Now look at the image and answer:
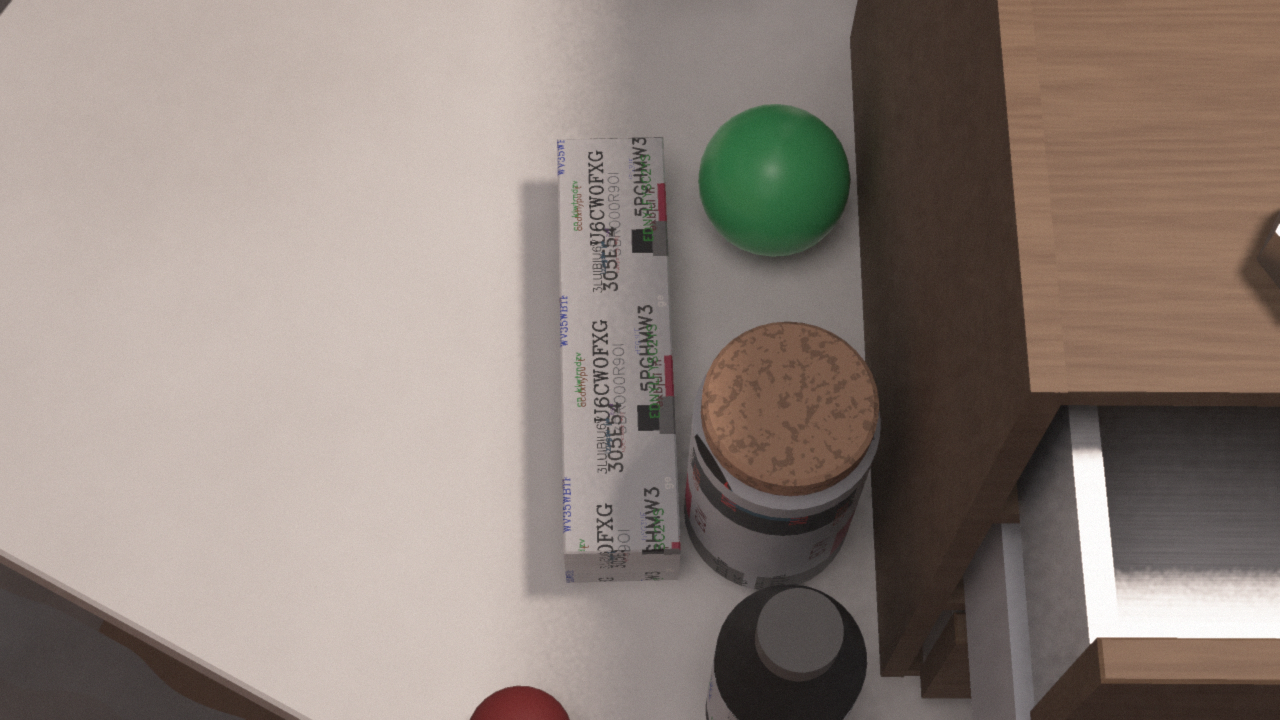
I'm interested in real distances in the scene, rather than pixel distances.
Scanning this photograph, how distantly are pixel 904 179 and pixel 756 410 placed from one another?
11.0cm

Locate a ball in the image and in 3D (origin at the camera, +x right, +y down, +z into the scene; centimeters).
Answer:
[774,180], at (5.7, -7.6, 79.6)

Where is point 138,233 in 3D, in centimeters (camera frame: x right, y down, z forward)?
(-22.7, -5.7, 85.4)

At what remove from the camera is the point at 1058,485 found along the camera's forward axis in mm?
532

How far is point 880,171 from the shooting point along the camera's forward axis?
786 mm

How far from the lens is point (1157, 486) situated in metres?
0.585

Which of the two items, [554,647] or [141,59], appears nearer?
[554,647]

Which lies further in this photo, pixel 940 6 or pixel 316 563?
pixel 316 563

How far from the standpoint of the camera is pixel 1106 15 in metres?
0.538

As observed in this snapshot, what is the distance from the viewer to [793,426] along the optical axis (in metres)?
0.680

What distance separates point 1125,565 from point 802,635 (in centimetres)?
12.5

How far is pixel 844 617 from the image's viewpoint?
688 mm

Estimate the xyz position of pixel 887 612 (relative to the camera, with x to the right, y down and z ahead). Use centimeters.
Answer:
(9.9, 10.1, 75.7)

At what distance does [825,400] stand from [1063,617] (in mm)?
177

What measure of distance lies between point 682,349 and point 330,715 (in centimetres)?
21.8

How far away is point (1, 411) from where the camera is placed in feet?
2.689

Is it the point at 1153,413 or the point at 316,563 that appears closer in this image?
the point at 1153,413

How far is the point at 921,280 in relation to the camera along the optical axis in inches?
26.57

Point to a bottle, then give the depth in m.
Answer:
[787, 658], 0.651 m
